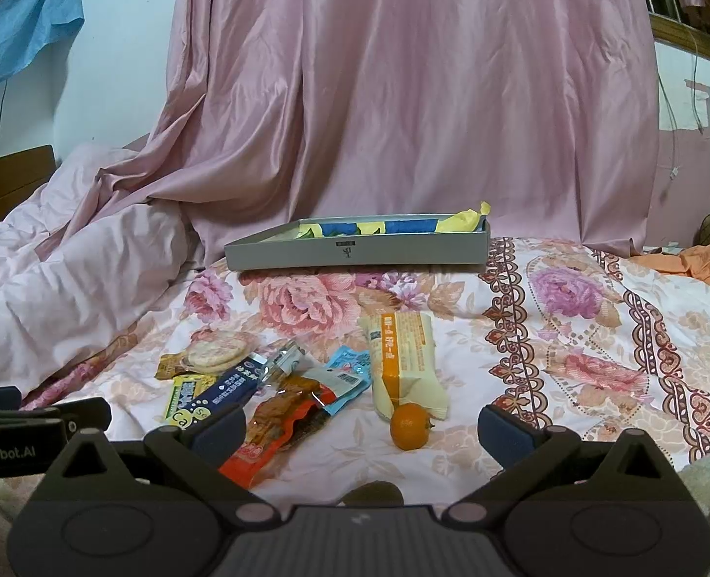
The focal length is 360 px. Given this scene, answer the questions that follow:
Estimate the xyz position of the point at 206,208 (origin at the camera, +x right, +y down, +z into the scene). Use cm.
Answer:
(-27.3, -15.1, 61.6)

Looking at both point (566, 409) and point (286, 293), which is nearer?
point (566, 409)

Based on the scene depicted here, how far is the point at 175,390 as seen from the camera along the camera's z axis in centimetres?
33.6

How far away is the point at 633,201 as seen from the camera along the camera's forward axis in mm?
582

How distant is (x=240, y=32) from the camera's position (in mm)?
601

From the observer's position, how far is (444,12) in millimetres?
524

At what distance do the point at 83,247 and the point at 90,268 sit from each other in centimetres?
3.5

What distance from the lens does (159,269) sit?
54.3 centimetres

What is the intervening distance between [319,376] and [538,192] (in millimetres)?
600

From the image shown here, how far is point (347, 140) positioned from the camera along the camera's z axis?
0.727 meters

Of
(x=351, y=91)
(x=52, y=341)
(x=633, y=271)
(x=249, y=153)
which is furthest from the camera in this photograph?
(x=351, y=91)

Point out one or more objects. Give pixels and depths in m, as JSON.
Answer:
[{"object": "pink hanging curtain", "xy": [406, 127], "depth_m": 0.670}, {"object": "small orange fruit", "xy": [409, 432], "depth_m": 0.256}]

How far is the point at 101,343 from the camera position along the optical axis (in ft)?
1.341

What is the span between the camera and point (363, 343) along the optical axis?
0.410m

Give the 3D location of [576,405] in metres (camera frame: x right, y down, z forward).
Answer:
(0.194, 0.099, 0.262)

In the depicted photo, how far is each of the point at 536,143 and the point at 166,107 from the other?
73.9 cm

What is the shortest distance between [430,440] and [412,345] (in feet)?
0.280

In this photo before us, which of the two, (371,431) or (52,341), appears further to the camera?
(52,341)
